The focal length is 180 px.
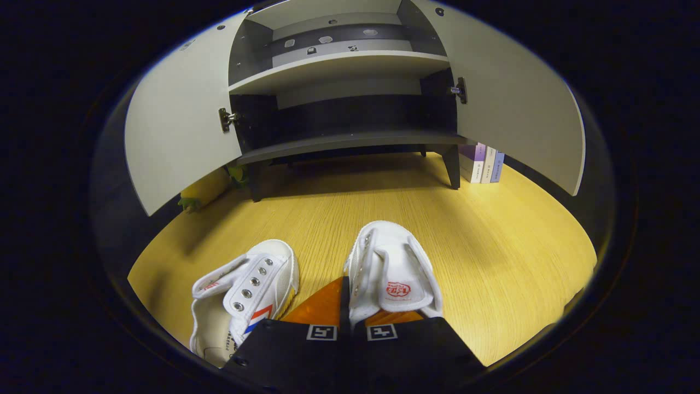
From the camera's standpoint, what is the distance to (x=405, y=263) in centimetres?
12.8

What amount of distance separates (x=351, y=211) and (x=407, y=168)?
0.255 metres

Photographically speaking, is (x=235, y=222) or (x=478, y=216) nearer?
(x=478, y=216)

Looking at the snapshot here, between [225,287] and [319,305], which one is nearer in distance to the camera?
[319,305]

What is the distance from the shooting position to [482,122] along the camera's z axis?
18.7 cm

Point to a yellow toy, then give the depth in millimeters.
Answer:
(202, 190), 392 millimeters

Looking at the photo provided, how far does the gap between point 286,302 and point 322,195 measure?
0.282m

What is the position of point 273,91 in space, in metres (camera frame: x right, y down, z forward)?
(-0.237, -0.381, 0.394)

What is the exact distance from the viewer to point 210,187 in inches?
16.59

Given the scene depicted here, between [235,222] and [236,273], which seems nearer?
[236,273]

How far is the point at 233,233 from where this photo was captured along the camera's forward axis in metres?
0.307

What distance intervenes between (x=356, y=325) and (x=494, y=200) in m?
0.384

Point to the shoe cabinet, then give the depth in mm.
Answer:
(339, 98), 500 mm

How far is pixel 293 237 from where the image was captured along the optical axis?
27.9 cm

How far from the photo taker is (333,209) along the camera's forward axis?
340 mm

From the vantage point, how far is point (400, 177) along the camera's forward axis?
426 mm

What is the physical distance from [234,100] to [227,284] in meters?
0.409

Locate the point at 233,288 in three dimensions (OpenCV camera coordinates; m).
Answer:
(-0.102, 0.086, 0.108)

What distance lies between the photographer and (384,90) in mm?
469
